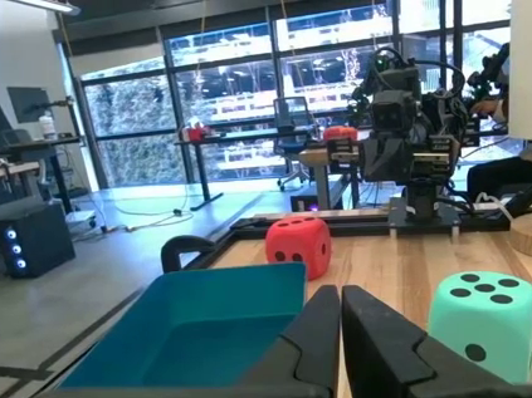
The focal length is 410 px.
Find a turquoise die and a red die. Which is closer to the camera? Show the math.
Turquoise die: pixel (483, 315), depth ~ 32.7 cm
Red die: pixel (298, 236), depth ~ 58.6 cm
Depths: 32.7 < 58.6
Closer to the camera: turquoise die
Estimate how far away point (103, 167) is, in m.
5.24
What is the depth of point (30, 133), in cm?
376.4
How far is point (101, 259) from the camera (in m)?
3.44
